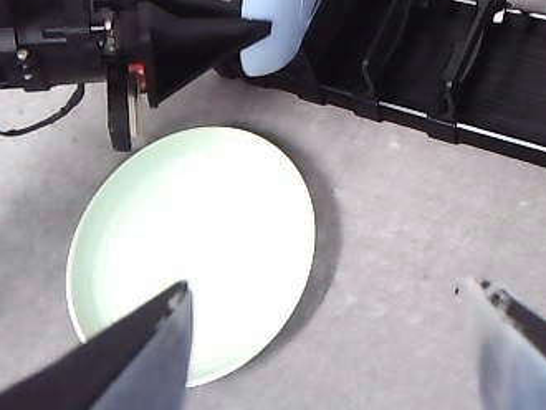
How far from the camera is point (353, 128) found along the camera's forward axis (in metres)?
0.580

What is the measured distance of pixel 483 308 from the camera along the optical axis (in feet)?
0.401

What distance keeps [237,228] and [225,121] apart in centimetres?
9.9

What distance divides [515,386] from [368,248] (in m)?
0.432

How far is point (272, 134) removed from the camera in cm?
60.6

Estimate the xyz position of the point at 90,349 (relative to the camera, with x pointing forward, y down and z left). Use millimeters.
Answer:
(103, 19, 24)

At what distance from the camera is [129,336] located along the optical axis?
0.107 metres

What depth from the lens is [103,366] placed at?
99 mm

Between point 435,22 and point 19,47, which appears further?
point 435,22

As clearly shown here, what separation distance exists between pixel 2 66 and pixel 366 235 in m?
0.268

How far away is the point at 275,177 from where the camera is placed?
571 millimetres

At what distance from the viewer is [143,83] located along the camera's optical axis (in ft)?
1.418

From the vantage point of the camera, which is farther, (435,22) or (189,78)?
(435,22)

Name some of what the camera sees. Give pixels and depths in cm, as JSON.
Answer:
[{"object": "green plate", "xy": [201, 250], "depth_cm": 58.8}]

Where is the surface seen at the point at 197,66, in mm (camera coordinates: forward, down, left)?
(455, -84, 46)

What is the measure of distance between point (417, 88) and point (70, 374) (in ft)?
1.620

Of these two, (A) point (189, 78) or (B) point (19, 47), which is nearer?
(B) point (19, 47)

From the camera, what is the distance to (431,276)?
20.28 inches
